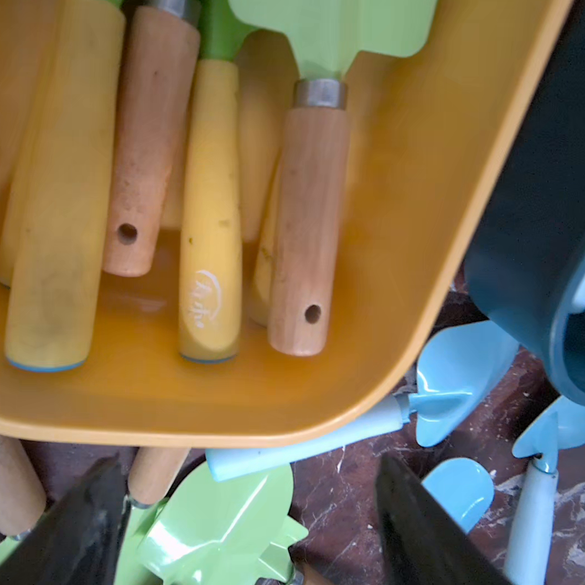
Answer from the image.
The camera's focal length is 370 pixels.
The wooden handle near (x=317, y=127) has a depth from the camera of 12.2 cm.
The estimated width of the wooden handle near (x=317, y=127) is 2.2 cm.
